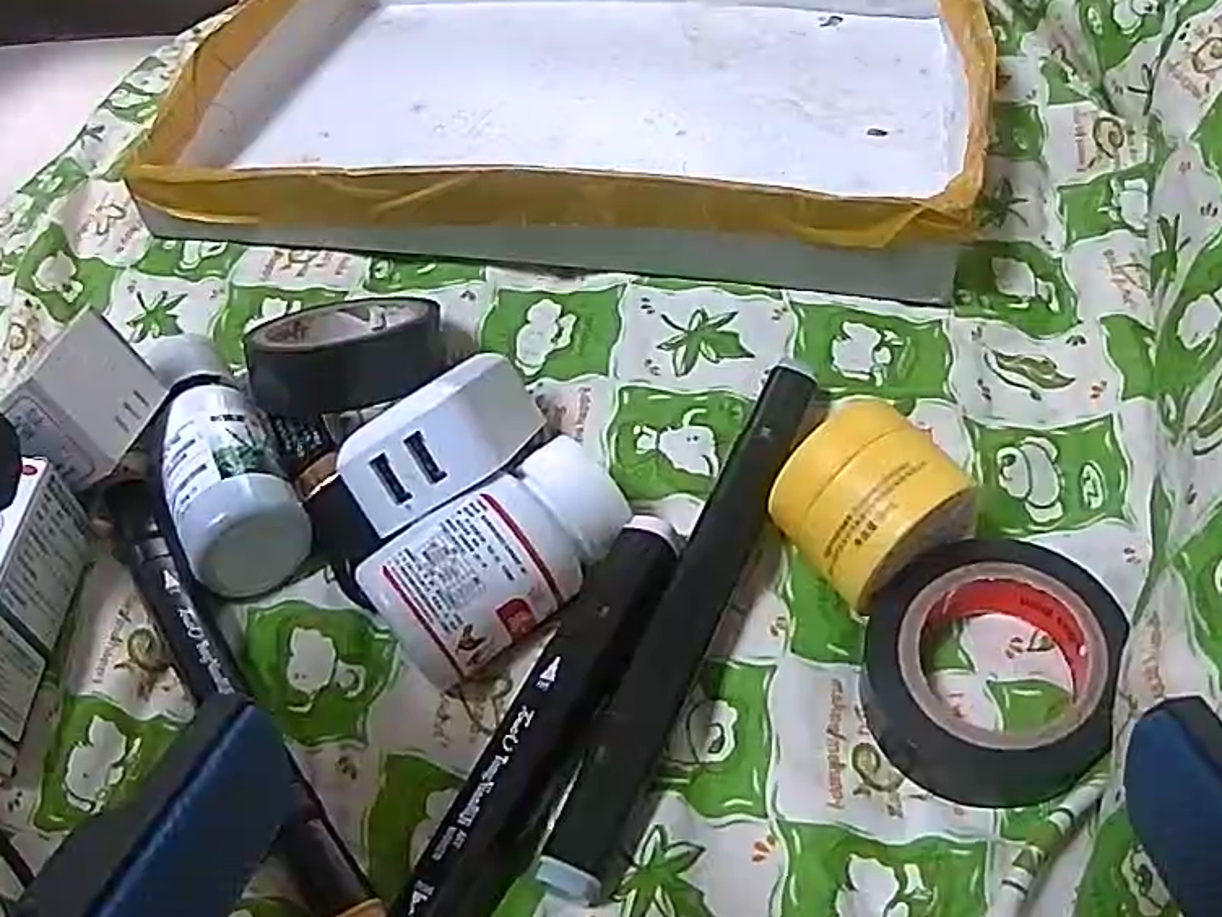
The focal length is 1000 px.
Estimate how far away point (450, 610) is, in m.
0.209
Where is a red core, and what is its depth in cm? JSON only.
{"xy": [993, 651], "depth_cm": 22.1}
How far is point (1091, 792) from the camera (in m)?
0.182
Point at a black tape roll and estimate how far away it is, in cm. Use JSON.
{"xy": [343, 358], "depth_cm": 25.1}
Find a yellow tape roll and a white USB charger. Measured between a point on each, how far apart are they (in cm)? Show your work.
Yellow tape roll: at (871, 496), depth ≈ 21.3 cm
White USB charger: at (429, 464), depth ≈ 22.3 cm
Gap in the image plane ≈ 9.9 cm
Depth gap = 22.3 − 21.3 = 1.0 cm
Straight-line distance = √(gap in the image plane² + depth gap²) = √(9.9² + 1.0²) = 10.0 cm
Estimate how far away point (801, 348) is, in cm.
28.1
